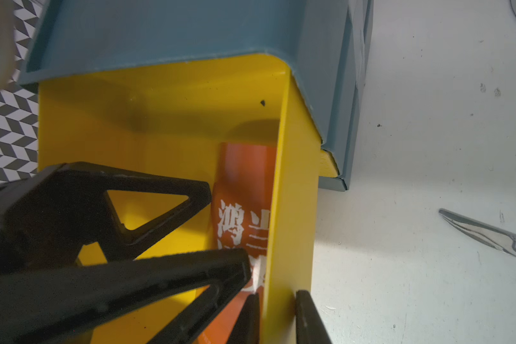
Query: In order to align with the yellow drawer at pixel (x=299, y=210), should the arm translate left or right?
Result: right
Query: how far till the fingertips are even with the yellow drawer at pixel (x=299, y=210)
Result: roughly 1.8 cm
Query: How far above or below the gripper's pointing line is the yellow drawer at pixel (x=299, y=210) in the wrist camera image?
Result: up by 3.2 cm
